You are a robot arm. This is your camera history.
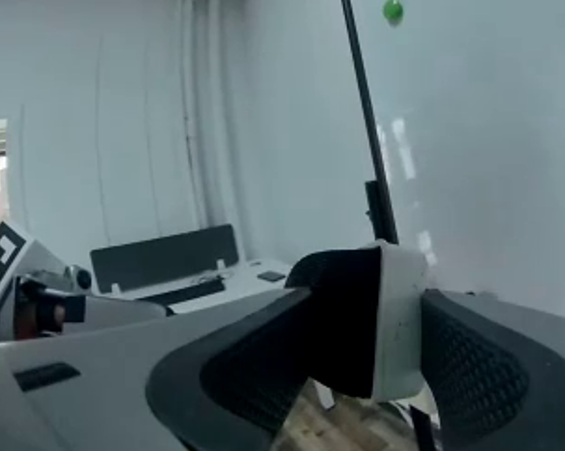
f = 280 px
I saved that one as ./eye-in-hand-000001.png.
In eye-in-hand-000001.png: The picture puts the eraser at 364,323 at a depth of 0.108 m.
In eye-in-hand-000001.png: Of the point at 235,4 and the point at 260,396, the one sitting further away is the point at 235,4.
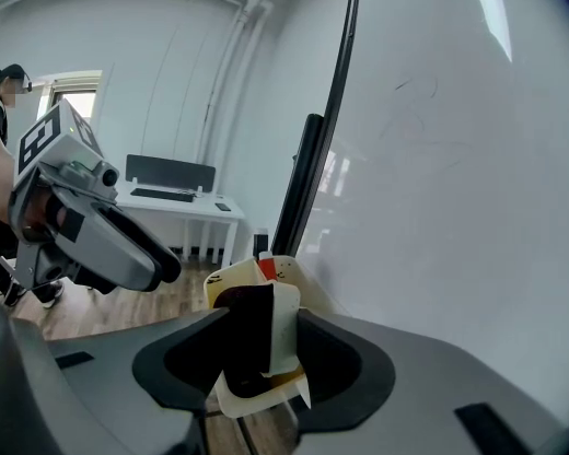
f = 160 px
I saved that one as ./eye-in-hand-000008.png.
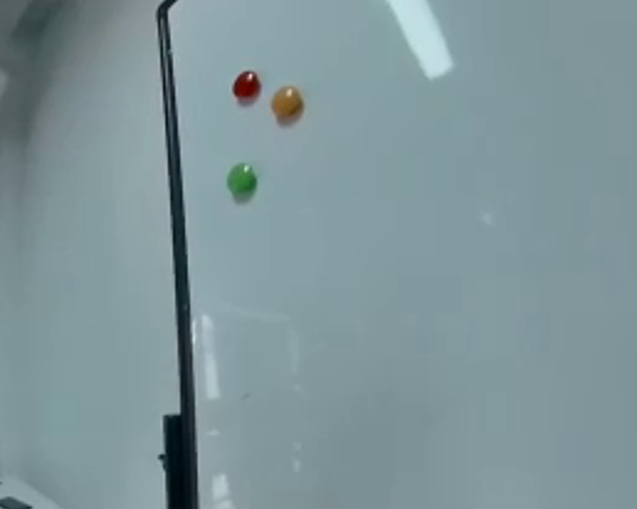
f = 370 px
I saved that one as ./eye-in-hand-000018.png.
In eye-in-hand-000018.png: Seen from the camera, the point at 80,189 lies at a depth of 1.199 m.
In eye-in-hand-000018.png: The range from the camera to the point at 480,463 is 0.223 m.
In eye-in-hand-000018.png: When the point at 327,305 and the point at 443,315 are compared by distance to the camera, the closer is the point at 443,315.
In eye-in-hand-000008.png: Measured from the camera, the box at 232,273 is 0.158 m away.
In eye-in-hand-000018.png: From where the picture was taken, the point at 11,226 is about 1.418 m away.
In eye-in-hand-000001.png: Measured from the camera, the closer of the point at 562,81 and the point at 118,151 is the point at 562,81.
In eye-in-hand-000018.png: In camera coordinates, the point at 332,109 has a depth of 0.332 m.
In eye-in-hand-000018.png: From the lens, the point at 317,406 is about 0.281 m away.
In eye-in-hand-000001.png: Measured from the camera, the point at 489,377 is 0.061 m away.
